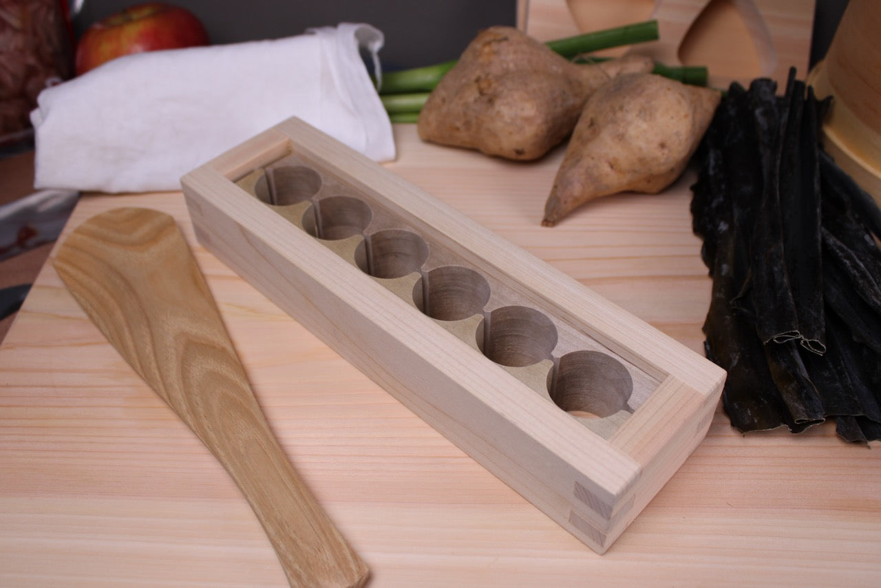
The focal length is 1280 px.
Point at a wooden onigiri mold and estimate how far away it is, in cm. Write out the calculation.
Pixel: (459, 326)
Opposite edges: (208, 163), (675, 467)
Size in pixels = sqrt((675 - 208)^2 + (467 - 163)^2) = 557 px
Real size ≈ 24.9 cm
Distance from the camera = focal length * real size / size in pixels = 1280 * 24.9 / 557 = 57.2 cm
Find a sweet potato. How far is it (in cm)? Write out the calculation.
Pixel: (513, 95)
Opposite edges: (419, 118), (652, 63)
Size in pixels = sqrt((652 - 419)^2 + (118 - 63)^2) = 239 px
Real size ≈ 13.1 cm
Distance from the camera = focal length * real size / size in pixels = 1280 * 13.1 / 239 = 70.2 cm
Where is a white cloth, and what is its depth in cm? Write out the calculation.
Pixel: (205, 107)
Opposite edges: (36, 142), (377, 73)
Size in pixels = sqrt((377 - 36)^2 + (142 - 73)^2) = 348 px
Real size ≈ 19.5 cm
Distance from the camera = focal length * real size / size in pixels = 1280 * 19.5 / 348 = 71.7 cm
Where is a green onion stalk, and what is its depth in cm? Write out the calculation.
Pixel: (575, 47)
Opposite edges: (380, 91), (705, 68)
Size in pixels = sqrt((705 - 380)^2 + (91 - 68)^2) = 326 px
Real size ≈ 19.3 cm
Distance from the camera = focal length * real size / size in pixels = 1280 * 19.3 / 326 = 75.8 cm
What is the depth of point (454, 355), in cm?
54.1
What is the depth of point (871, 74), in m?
0.632
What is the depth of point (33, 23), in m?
0.752
